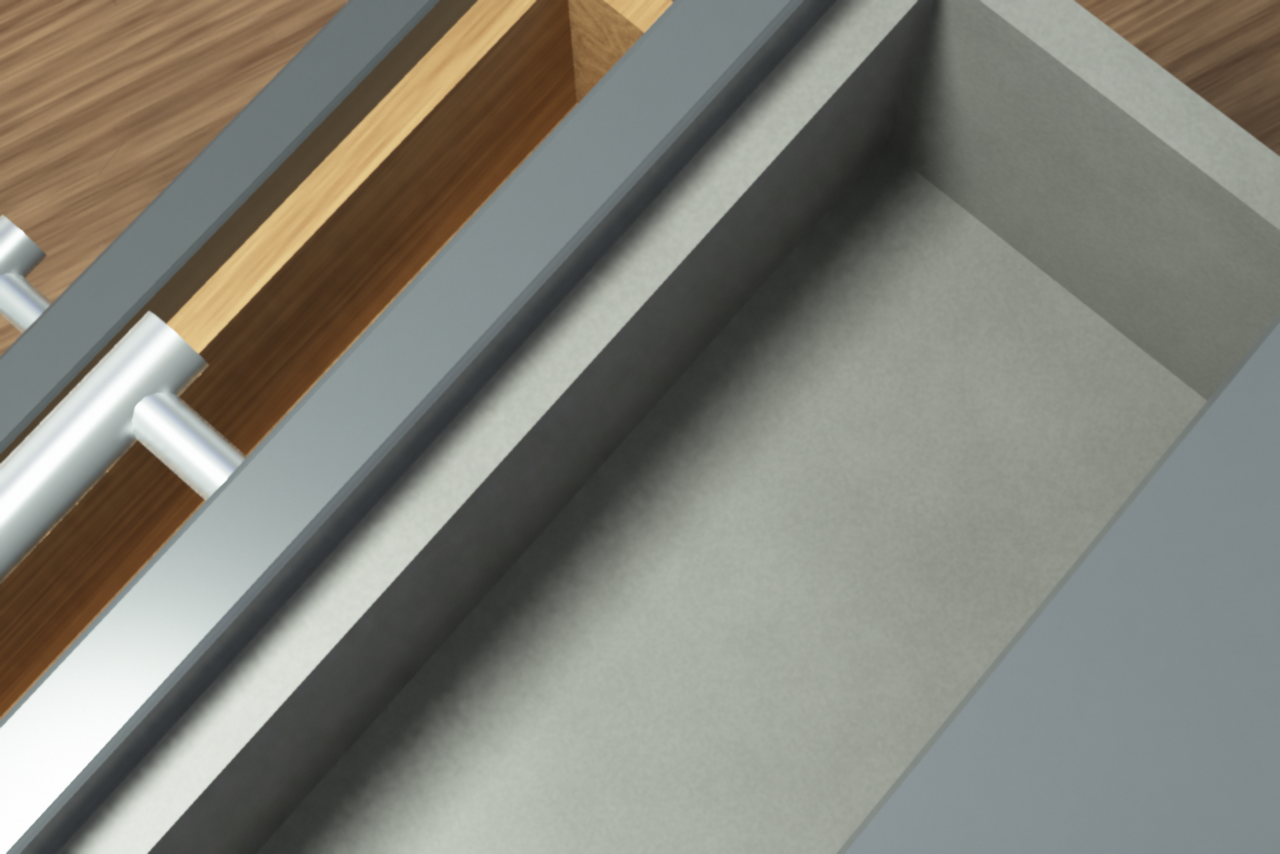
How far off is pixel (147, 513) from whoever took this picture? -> 35.8 cm
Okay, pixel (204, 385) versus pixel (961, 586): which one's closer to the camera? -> pixel (961, 586)
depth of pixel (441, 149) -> 35.2 cm
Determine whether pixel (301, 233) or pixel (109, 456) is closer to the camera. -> pixel (109, 456)
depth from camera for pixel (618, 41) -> 35.1 cm
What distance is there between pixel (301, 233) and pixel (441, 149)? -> 3.7 cm
